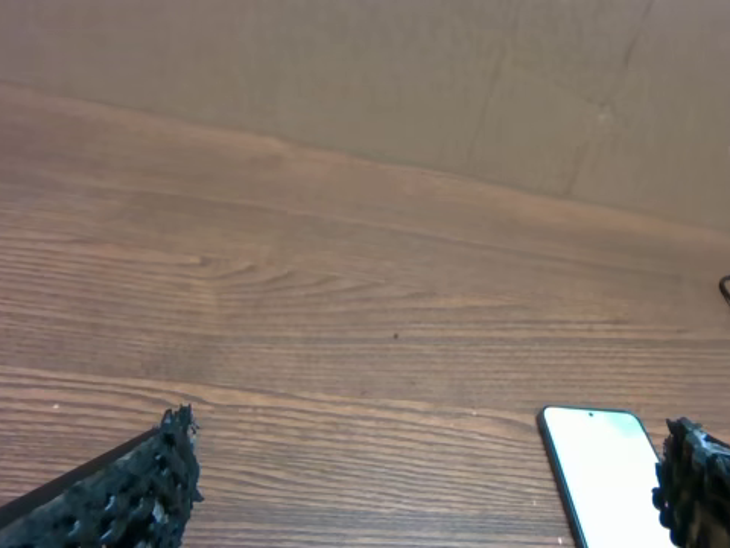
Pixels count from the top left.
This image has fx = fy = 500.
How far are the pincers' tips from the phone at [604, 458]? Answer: around 255mm
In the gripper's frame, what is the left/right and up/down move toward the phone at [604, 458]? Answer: 107mm to the right, then 169mm down
